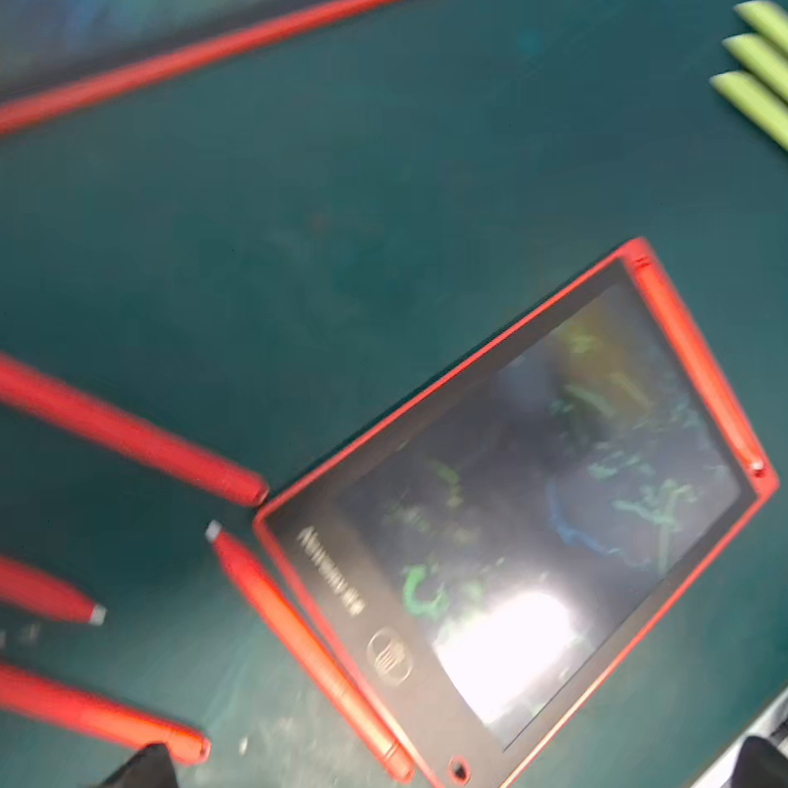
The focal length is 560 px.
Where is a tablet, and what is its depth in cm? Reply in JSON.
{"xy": [489, 545], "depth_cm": 23.7}
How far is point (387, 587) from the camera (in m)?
0.22
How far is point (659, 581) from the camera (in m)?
0.26
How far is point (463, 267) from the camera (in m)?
0.25
